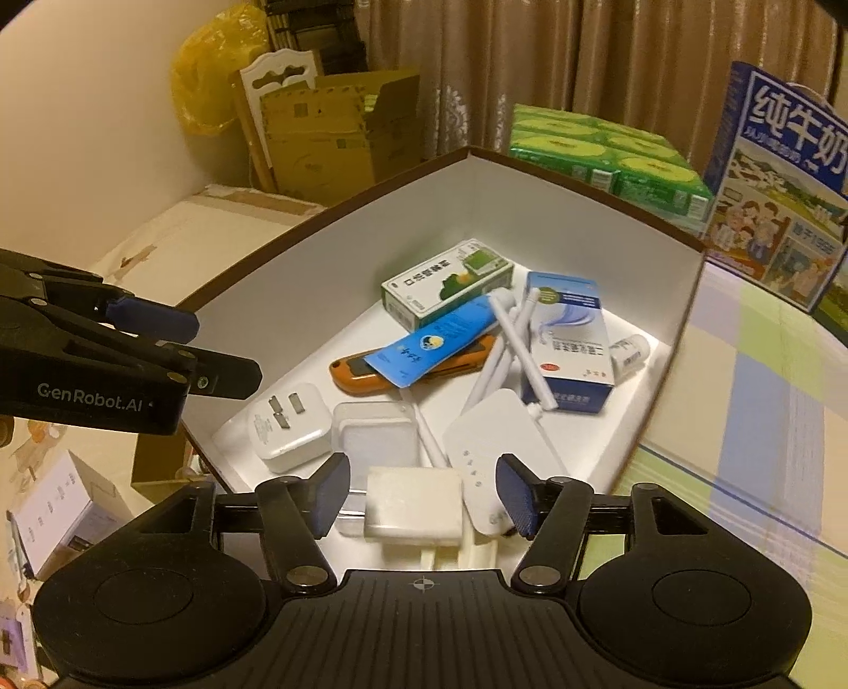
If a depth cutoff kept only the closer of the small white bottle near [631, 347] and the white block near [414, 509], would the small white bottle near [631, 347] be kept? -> no
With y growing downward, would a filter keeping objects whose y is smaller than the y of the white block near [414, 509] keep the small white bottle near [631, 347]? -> yes
